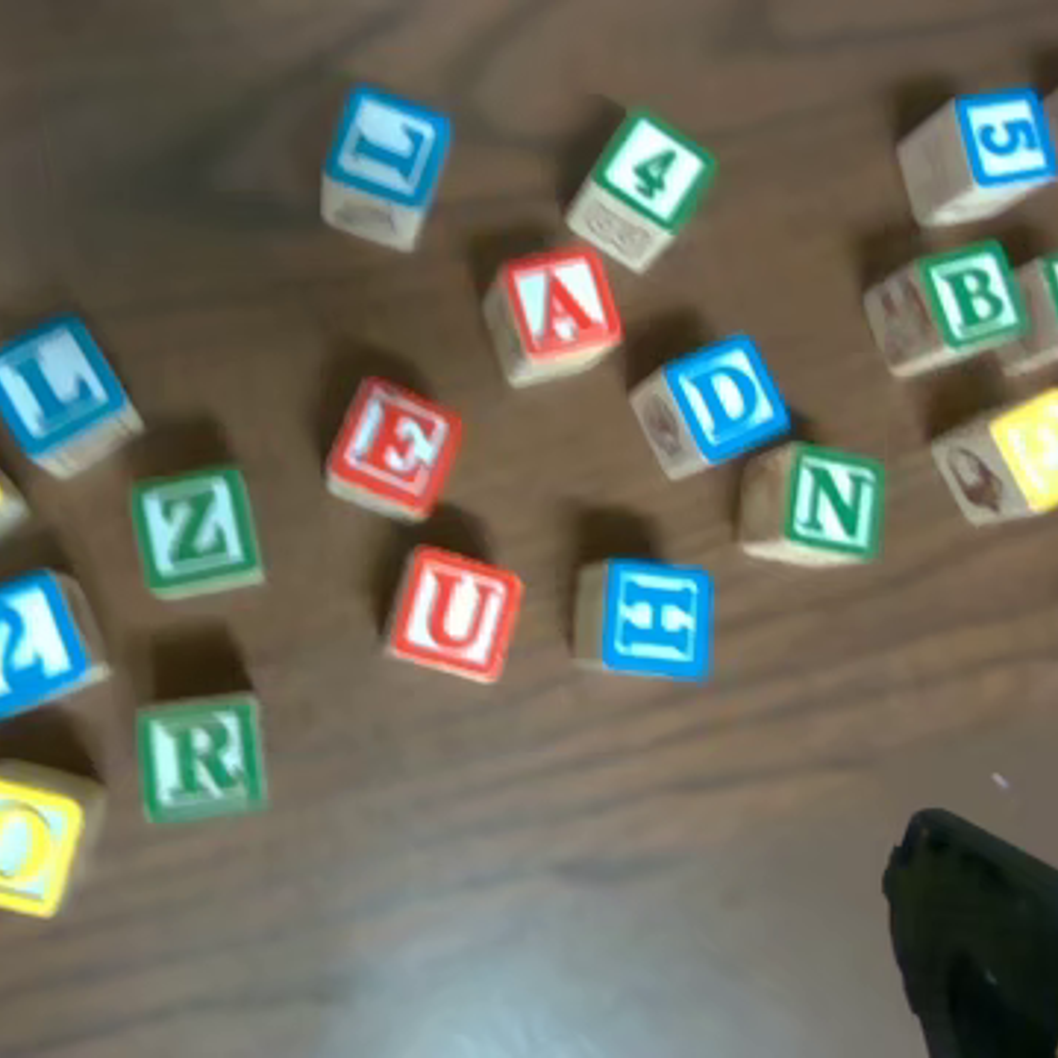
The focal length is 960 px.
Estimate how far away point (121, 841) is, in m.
0.272
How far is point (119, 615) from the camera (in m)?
0.279
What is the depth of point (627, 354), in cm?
30.8
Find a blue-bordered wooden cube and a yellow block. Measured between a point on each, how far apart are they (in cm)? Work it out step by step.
Blue-bordered wooden cube: at (51, 383), depth ≈ 25.4 cm
Yellow block: at (1044, 439), depth ≈ 28.9 cm
Gap across the image ≈ 28.9 cm
Depth gap = 28.9 - 25.4 = 3.5 cm
Distance = √(gap across the image² + depth gap²) = √(28.9² + 3.5²) = 29.1 cm
